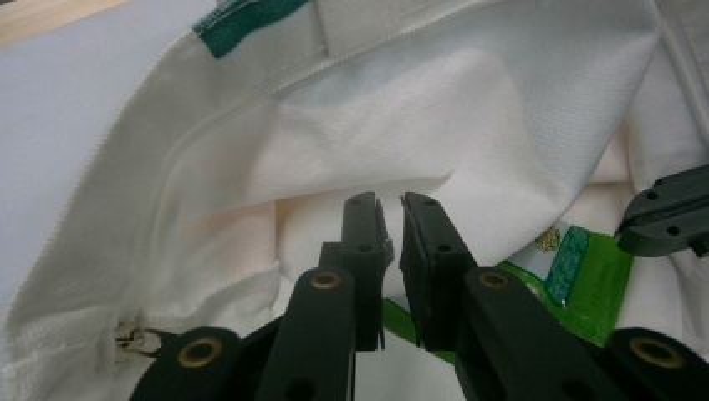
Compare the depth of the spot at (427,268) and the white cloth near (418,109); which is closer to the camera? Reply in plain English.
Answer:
The spot at (427,268) is nearer the lens.
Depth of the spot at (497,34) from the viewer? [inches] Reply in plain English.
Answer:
Around 5 inches.
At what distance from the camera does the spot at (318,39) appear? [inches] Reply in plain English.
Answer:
That's 4 inches.
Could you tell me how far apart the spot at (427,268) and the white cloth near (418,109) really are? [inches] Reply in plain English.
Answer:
Straight line: 3 inches.
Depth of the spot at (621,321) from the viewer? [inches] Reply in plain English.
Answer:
Maybe 7 inches.
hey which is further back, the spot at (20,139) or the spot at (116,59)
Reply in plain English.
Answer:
The spot at (116,59) is further.
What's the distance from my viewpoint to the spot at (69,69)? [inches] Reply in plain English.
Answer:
It's roughly 9 inches from the lens.
